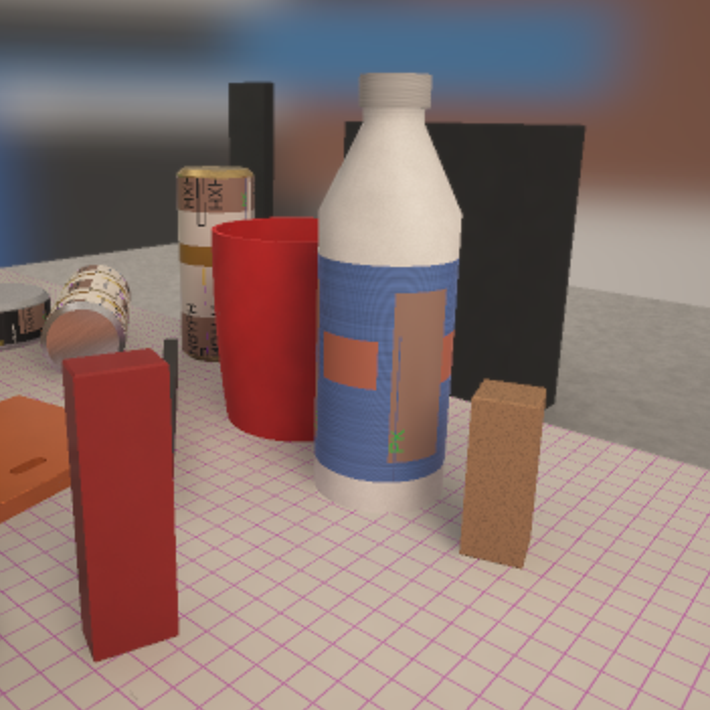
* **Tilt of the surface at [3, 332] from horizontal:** 90 deg
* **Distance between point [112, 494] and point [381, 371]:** 128 millimetres
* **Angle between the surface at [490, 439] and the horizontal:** 90 deg
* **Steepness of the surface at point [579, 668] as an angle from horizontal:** 0 deg
